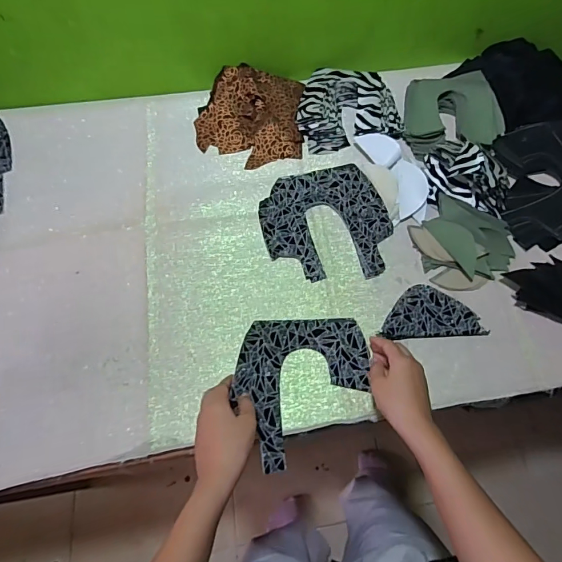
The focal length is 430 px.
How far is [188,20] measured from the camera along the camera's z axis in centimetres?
64.9

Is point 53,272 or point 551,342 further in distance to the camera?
point 53,272

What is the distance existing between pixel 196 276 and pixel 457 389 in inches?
15.78

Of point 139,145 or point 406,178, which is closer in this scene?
point 406,178

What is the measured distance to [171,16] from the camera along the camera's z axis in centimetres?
63.7

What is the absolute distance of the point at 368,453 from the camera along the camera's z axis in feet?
4.042

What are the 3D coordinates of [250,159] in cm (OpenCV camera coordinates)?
(-5.0, -21.3, 71.7)

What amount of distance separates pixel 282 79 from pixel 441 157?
32.8 cm

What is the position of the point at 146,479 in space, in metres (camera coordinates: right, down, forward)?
(-0.362, 0.535, 1.316)

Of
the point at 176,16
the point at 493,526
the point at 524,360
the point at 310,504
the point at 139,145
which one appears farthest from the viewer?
the point at 310,504

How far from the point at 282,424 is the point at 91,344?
0.930 ft

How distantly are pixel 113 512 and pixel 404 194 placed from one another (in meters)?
1.154

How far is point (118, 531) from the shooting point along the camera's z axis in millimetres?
1266

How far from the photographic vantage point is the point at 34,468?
572 millimetres

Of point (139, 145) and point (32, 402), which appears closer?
point (32, 402)

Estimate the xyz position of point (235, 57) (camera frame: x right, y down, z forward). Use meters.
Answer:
(-0.081, -0.402, 0.726)

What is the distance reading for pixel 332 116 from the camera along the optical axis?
0.702 meters

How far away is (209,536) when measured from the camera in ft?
1.392

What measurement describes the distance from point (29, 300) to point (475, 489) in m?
0.613

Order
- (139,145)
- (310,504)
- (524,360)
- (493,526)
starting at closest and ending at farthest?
(493,526) → (524,360) → (139,145) → (310,504)

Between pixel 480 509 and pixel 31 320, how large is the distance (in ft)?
1.966

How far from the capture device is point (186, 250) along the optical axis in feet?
2.194

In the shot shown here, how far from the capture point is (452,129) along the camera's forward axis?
714 millimetres
